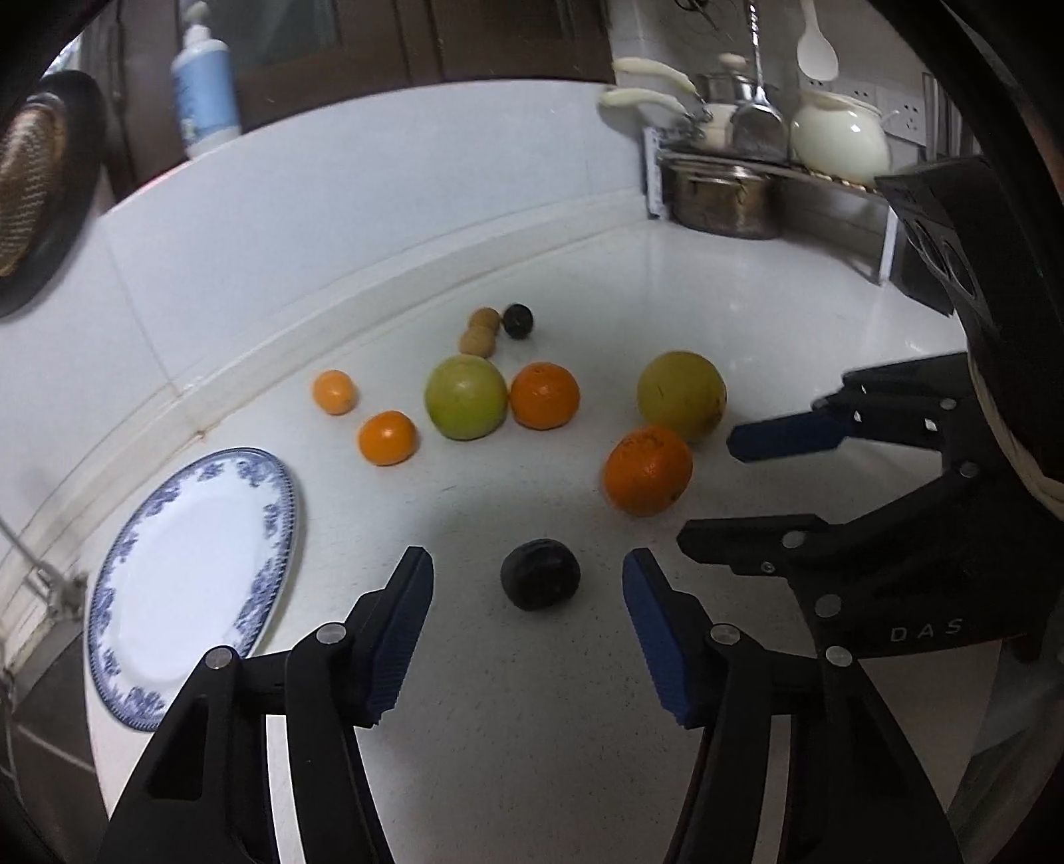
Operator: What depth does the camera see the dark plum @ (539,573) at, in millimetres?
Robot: 146 mm
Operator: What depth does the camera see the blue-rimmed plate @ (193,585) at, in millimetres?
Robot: 176 mm
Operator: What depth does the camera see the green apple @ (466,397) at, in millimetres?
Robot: 218 mm
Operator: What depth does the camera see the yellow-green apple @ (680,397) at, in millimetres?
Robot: 186 mm
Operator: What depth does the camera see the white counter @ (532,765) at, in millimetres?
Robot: 112 mm
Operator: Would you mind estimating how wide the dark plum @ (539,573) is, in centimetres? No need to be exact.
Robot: 3 cm
